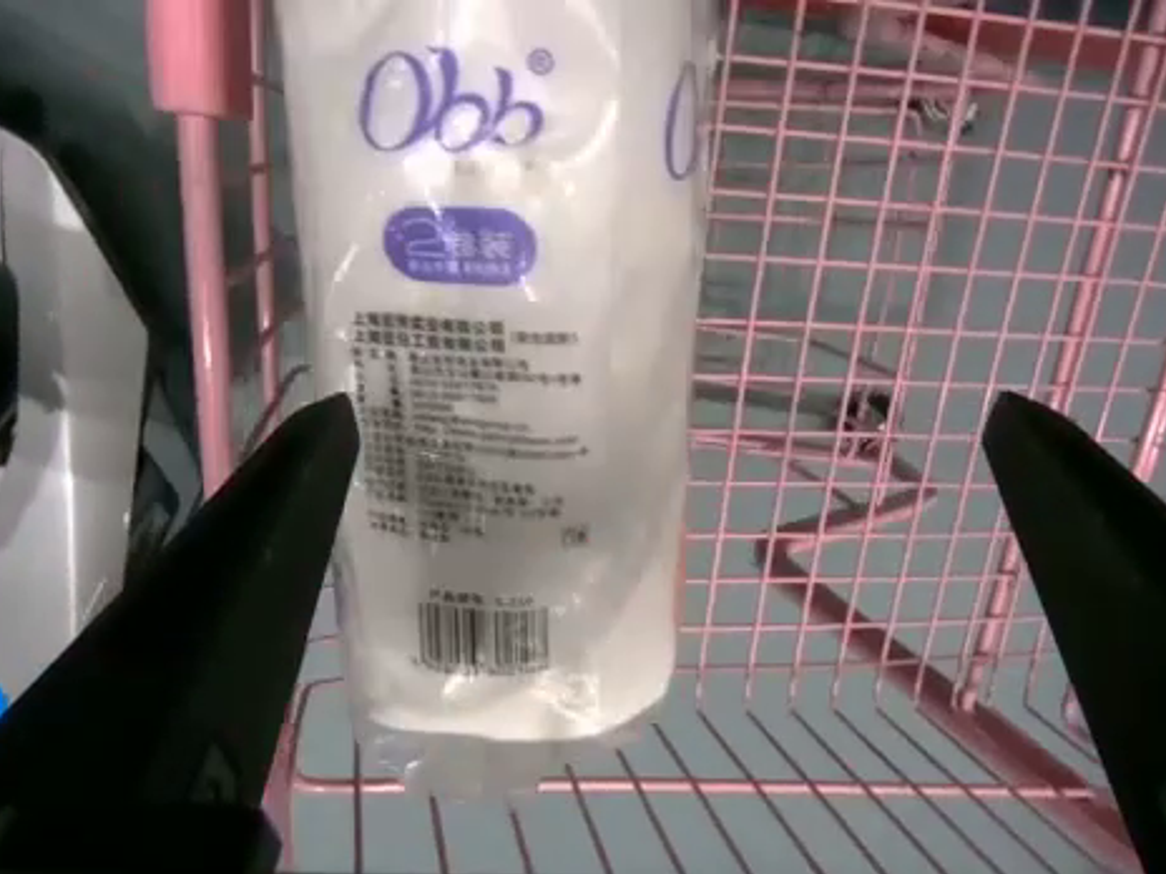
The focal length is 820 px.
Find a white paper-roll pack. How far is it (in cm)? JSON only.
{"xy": [496, 124], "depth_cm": 13.2}
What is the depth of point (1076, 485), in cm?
10.6
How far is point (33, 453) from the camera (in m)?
0.647
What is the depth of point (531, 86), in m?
0.130
